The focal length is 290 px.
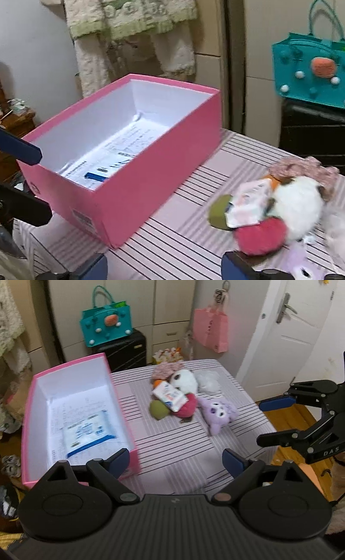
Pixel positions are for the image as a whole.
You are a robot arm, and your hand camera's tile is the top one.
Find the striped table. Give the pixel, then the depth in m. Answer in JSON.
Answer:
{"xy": [168, 275], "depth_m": 0.325}

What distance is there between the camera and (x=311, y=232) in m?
0.35

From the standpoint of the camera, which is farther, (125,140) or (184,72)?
(184,72)

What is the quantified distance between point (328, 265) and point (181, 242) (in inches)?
7.73

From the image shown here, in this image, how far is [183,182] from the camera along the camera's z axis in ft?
1.51

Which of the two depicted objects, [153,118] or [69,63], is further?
[69,63]

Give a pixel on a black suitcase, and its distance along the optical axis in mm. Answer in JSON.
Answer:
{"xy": [325, 133], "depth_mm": 907}

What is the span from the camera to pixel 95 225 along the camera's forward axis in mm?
343

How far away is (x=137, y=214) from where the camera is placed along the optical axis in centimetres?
38.0

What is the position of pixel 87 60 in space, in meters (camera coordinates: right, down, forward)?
(-0.328, -0.323, 1.097)

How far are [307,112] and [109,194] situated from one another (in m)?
0.81

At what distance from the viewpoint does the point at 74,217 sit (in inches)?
14.73

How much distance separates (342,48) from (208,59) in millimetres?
685

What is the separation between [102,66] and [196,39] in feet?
1.68

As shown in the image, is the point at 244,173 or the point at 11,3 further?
the point at 11,3

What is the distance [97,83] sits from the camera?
1.15 metres

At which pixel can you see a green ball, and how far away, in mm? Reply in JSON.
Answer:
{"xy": [219, 211], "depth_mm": 361}

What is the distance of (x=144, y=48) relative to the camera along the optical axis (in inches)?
60.34

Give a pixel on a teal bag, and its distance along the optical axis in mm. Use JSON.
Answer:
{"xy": [317, 73], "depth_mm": 844}

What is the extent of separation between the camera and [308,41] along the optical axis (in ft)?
2.44

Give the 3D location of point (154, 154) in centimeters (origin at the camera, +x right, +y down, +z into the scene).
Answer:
(-2.3, 1.8, 37.4)

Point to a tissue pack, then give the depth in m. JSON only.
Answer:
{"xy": [246, 204], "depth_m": 0.332}

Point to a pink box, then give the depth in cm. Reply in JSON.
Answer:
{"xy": [163, 164], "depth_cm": 40.1}
